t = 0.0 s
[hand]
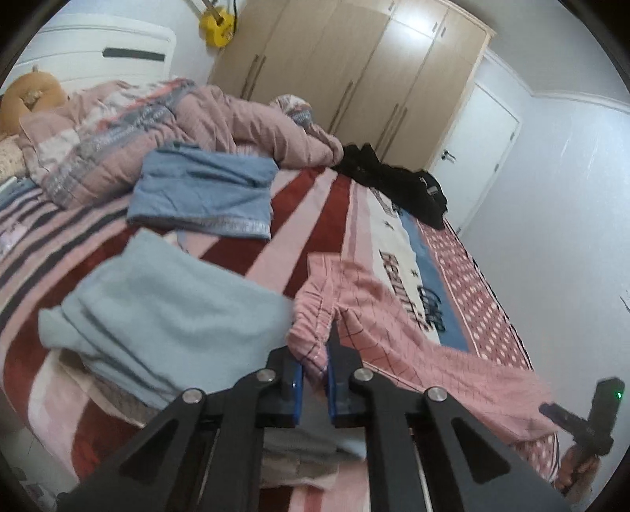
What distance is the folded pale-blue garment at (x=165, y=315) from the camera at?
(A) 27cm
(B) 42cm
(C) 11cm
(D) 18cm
D
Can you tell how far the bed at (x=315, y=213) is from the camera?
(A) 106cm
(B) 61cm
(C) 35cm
B
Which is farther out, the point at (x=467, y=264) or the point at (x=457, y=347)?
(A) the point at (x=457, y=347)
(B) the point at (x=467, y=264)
B
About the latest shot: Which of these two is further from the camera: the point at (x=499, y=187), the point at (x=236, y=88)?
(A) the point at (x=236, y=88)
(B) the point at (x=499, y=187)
B
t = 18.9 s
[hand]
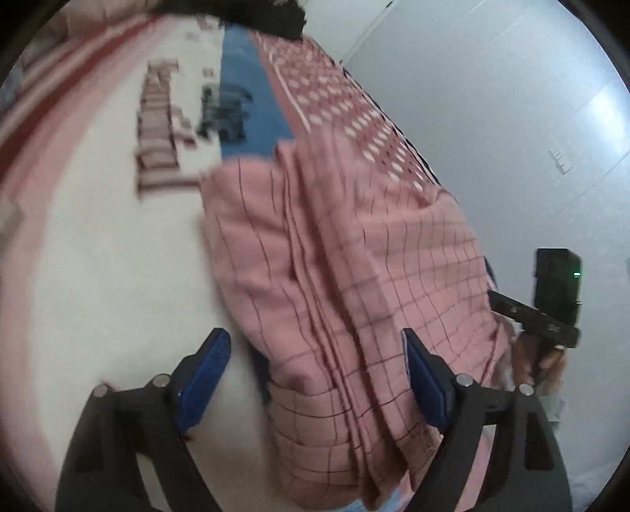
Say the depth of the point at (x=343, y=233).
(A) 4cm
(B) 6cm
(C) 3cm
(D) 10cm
D
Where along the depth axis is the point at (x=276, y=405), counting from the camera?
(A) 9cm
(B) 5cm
A
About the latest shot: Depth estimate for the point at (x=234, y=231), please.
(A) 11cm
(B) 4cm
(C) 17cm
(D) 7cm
A
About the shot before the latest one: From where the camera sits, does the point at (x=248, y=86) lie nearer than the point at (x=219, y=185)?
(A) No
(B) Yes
A
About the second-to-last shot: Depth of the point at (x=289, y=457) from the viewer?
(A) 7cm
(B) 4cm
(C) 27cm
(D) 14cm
D
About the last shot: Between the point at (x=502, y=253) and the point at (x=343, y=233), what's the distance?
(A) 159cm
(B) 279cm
A
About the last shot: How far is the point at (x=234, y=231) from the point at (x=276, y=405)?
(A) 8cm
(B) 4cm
A
